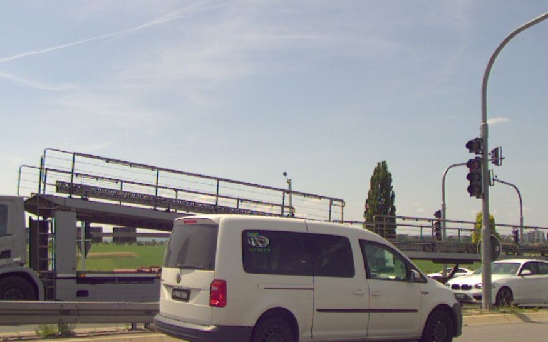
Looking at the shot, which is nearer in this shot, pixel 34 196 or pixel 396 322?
pixel 396 322

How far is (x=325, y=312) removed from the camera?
25.9ft

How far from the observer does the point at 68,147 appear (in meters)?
14.4

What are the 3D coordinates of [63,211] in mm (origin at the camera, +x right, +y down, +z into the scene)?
(-5833, 1043, 16557)

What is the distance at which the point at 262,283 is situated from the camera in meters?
7.32

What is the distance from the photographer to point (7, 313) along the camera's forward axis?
26.8 ft

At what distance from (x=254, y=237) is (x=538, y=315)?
9012mm

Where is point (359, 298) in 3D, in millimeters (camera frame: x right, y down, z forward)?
(1136, 1640, 8275)

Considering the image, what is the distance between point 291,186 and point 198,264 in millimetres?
11265

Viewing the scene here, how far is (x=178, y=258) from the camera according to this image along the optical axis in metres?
7.42

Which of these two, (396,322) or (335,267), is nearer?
(335,267)

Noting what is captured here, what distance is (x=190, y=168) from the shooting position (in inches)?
640

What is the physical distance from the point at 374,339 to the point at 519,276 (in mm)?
10269

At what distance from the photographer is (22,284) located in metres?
13.3

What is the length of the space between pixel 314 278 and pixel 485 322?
19.3 feet

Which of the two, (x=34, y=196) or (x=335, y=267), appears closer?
(x=335, y=267)

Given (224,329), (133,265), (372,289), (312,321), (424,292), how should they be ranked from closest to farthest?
(224,329)
(312,321)
(372,289)
(424,292)
(133,265)

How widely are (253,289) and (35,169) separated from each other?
35.8ft

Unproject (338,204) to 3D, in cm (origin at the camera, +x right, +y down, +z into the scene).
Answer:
(193, 98, 1919)

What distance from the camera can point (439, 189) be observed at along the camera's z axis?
28595 mm

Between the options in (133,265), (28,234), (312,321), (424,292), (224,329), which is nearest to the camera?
(224,329)

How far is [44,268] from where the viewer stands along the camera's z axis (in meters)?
14.2

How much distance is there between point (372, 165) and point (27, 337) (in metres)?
55.2
